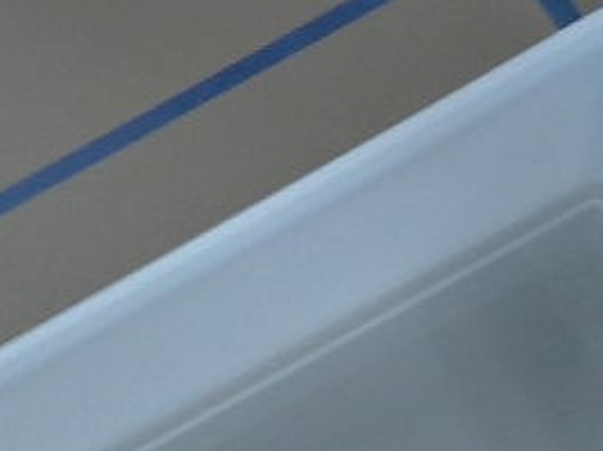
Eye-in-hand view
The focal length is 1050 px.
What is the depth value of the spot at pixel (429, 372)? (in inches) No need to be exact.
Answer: 14
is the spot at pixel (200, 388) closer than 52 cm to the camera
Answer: yes
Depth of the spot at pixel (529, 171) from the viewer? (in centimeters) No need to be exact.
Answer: 36
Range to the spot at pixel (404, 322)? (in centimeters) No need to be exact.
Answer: 35
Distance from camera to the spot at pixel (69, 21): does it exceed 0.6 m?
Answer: no
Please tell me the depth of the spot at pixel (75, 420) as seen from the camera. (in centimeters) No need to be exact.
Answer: 35
